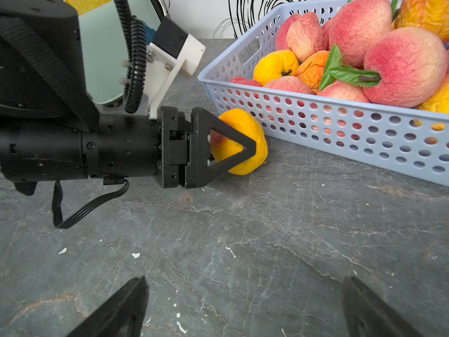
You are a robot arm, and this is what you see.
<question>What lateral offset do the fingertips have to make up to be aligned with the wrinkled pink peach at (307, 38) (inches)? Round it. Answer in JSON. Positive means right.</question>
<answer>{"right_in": 3}</answer>
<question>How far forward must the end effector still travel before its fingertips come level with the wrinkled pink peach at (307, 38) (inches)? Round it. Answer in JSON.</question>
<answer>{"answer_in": 12}</answer>
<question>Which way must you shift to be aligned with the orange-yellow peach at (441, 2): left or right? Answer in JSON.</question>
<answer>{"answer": "right"}</answer>
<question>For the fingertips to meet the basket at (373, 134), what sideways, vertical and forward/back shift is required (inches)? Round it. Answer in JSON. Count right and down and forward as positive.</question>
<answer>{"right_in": 5, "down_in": -1, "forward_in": 5}</answer>
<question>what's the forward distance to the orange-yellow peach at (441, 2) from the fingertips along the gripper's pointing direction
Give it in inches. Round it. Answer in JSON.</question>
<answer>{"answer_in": 8}</answer>
